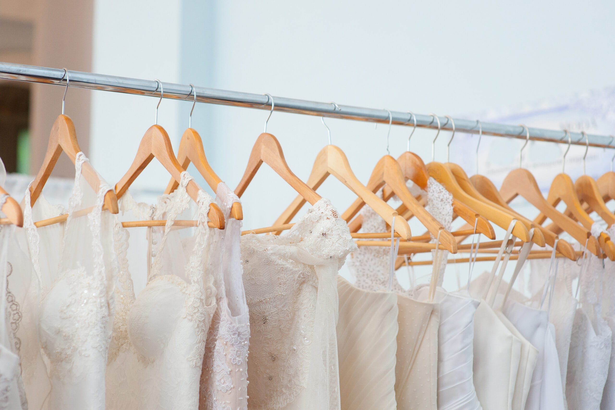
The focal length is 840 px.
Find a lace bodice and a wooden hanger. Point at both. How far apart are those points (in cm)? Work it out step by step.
Lace bodice: pixel (294, 311), depth ~ 131.7 cm
Wooden hanger: pixel (70, 150), depth ~ 124.7 cm
Offset across the image ~ 41.3 cm
Depth offset = 131.7 - 124.7 = 7.0 cm
Straight-line distance = sqrt(offset across the image**2 + depth offset**2) = sqrt(41.3**2 + 7.0**2) = 41.9 cm
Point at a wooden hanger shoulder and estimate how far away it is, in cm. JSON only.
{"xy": [400, 188], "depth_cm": 144.8}
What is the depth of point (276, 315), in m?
1.32
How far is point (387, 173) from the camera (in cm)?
148.4
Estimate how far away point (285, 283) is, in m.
1.32
